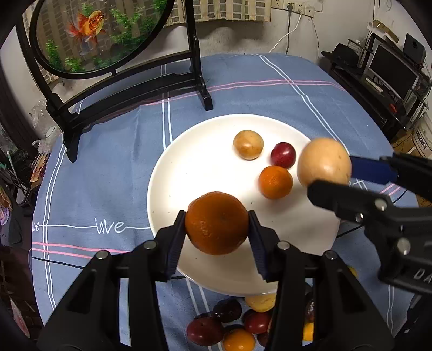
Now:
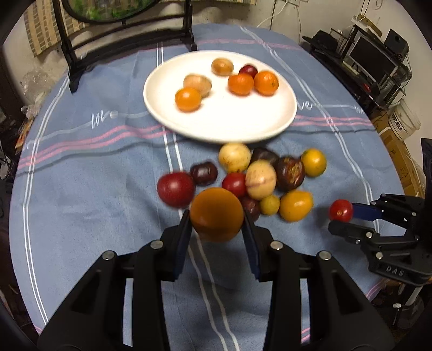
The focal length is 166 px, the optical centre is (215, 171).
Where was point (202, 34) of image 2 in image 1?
[215, 74]
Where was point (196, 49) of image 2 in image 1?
[211, 103]
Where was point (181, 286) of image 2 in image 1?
out of view
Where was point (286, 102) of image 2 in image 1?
hidden
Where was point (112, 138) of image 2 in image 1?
hidden
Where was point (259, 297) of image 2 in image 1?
out of view
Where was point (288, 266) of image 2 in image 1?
on the gripper
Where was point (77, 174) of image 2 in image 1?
hidden
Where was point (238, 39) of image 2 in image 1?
[261, 79]
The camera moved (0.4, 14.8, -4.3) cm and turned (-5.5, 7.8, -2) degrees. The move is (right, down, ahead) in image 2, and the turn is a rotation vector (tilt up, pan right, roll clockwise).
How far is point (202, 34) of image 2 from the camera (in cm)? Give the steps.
Same point in image 1: (215, 74)
Lens distortion: too large to triangulate
Depth by eye ≈ 39.9 cm
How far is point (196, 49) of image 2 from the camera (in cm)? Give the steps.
Same point in image 1: (211, 103)
Lens distortion: too large to triangulate
Depth by eye ≈ 34.4 cm
